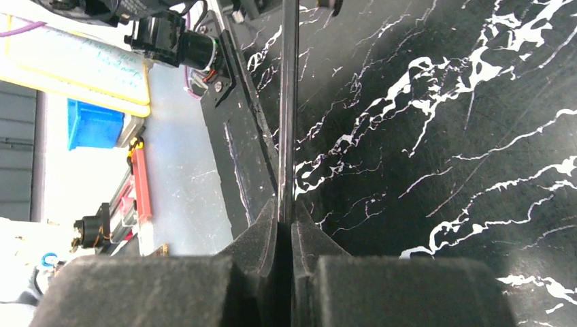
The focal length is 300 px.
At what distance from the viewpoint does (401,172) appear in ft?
0.902

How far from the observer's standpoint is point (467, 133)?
0.236 meters

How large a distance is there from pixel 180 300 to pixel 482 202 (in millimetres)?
253

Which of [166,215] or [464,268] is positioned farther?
[166,215]

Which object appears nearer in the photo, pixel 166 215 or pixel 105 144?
pixel 166 215

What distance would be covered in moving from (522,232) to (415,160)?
0.094 m

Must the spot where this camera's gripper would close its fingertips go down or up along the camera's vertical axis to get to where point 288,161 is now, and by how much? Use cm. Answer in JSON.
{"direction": "up", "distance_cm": 2.1}

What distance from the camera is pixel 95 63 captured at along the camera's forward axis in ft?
2.452

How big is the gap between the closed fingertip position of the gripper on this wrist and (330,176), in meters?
0.194

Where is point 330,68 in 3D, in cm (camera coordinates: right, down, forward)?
(4.9, -11.5, 34.7)

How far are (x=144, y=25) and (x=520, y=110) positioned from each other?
18.64 inches

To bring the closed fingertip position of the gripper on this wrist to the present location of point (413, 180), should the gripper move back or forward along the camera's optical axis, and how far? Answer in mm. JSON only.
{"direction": "forward", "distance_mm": 117}

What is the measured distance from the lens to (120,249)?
92.9 centimetres

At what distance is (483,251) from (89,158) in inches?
58.19

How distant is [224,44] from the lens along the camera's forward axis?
0.528 m

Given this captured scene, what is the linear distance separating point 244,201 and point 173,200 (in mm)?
274

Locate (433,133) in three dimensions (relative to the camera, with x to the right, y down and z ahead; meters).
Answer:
(0.126, -0.029, 0.256)

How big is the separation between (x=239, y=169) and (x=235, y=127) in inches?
2.86

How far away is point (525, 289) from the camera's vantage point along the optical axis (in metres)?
0.203

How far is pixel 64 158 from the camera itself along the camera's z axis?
5.449 feet

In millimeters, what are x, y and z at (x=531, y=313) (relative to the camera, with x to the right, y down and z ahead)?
(167, 101, 200)

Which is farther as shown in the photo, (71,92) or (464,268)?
(71,92)

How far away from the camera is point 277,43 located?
0.422 meters

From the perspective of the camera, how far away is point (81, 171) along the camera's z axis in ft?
4.424

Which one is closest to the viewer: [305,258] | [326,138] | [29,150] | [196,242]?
[305,258]

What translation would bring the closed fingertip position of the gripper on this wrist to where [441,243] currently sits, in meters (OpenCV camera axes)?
(0.129, 0.045, 0.096)

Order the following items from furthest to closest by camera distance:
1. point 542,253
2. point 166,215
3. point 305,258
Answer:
point 166,215, point 542,253, point 305,258
